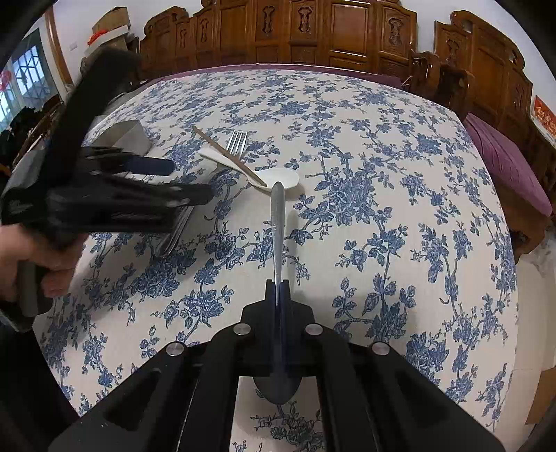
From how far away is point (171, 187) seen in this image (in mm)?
139

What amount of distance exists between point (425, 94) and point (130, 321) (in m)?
0.786

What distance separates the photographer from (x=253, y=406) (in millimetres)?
111

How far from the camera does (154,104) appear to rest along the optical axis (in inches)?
17.33

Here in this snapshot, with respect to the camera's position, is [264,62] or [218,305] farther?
[264,62]

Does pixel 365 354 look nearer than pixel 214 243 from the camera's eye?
Yes

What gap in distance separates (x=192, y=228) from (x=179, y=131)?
0.729 ft

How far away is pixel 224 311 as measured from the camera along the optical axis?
15.1 centimetres

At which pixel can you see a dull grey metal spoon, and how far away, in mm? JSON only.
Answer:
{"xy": [278, 216], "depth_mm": 149}

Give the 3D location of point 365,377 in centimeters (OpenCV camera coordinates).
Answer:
(3.3, 5.2, 6.1)

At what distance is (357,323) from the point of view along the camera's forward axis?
5.41 inches

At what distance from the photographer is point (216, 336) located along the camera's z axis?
7.3 centimetres

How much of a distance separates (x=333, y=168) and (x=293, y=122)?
0.386ft

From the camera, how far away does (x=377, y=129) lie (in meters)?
0.271

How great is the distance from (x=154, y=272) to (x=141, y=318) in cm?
4.5

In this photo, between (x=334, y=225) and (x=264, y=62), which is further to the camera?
(x=264, y=62)

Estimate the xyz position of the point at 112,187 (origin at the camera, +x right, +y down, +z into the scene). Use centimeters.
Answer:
(-9.3, -2.7, 9.3)

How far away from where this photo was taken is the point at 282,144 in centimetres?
25.6
